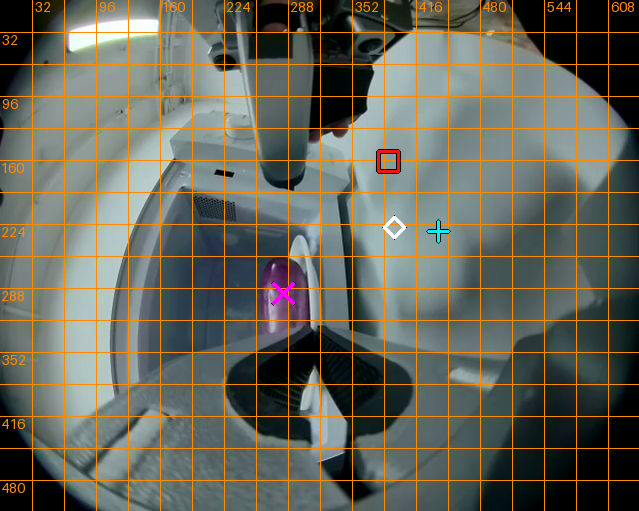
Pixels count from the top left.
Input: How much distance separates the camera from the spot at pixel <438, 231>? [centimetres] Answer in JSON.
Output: {"value_cm": 10.5}
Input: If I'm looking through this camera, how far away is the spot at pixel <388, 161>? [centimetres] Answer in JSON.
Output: {"value_cm": 16.0}
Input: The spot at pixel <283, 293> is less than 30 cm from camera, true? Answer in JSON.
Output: {"value": true}
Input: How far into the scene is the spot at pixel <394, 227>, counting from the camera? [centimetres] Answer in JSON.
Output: {"value_cm": 14.9}
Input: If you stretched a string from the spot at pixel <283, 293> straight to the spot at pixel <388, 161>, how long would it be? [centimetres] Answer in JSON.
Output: {"value_cm": 19.4}
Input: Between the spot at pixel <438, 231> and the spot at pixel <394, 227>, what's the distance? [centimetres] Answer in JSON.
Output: {"value_cm": 4.8}
